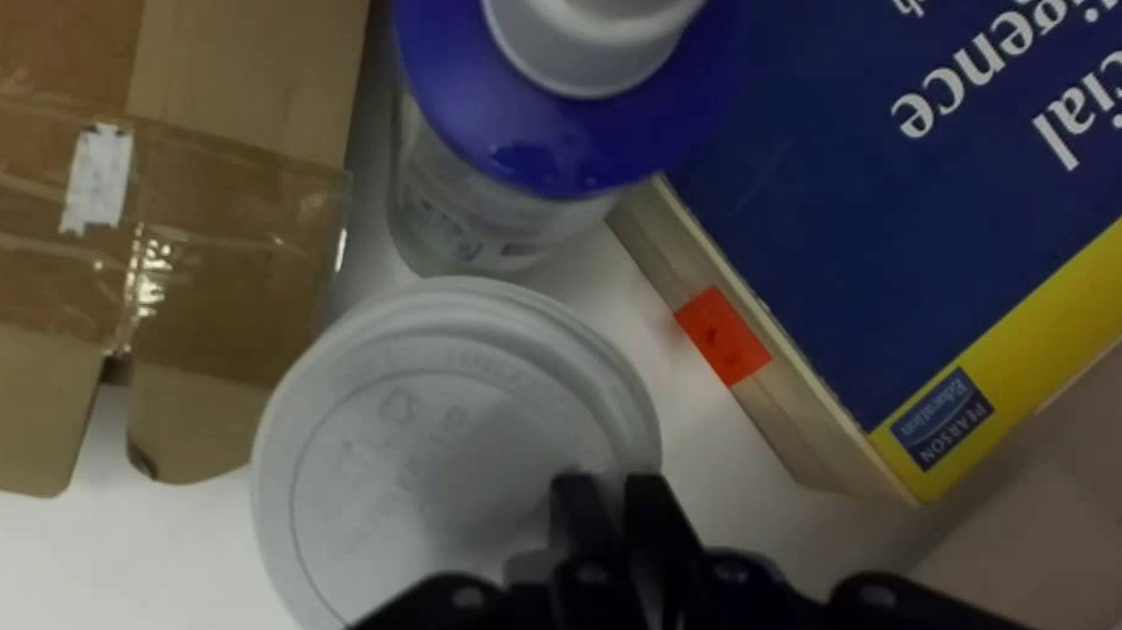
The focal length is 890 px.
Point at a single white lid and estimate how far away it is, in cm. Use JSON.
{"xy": [416, 459], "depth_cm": 17.8}
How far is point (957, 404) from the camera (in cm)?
23.4
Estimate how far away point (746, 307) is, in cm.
23.4
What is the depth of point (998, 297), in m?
0.23
